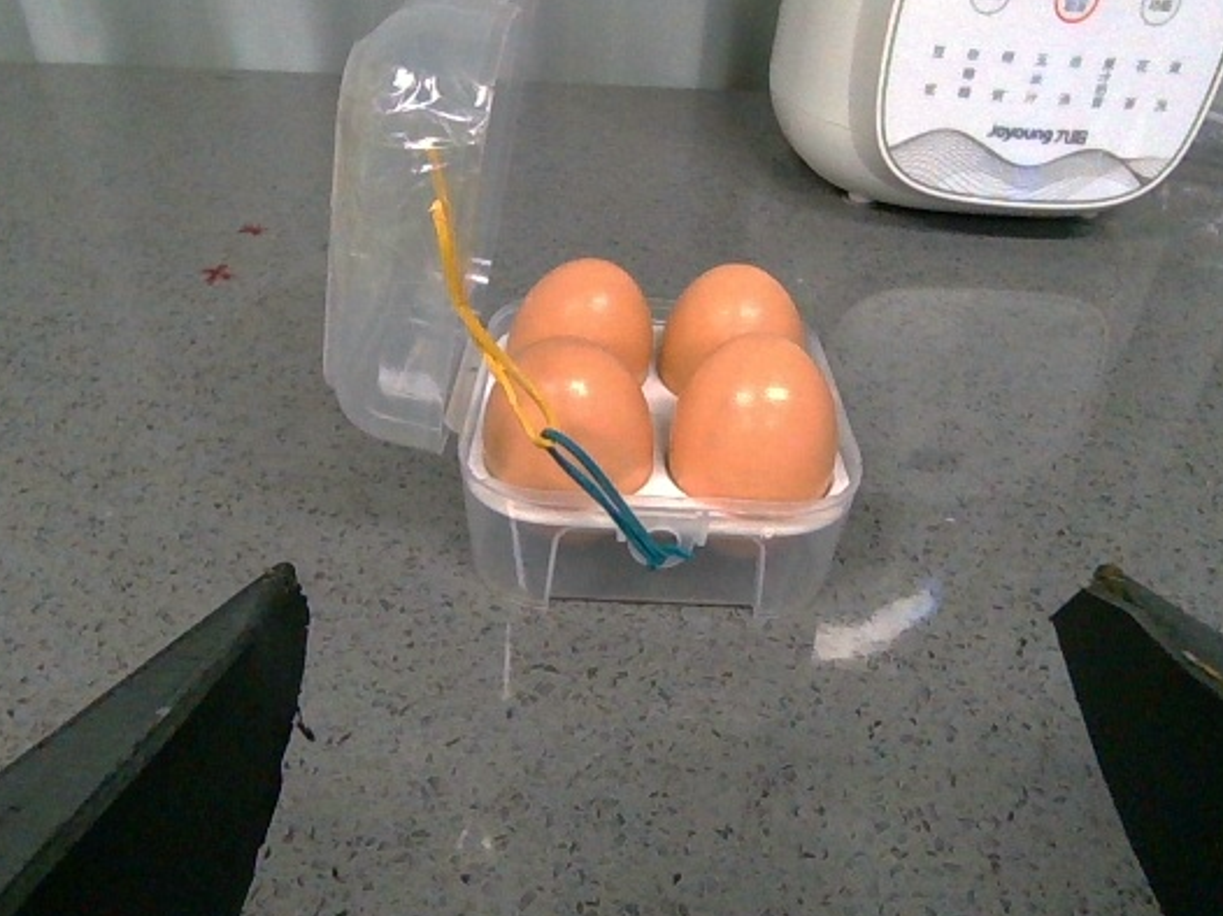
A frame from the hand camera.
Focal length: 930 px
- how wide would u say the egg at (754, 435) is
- I'd estimate 3.9 centimeters.
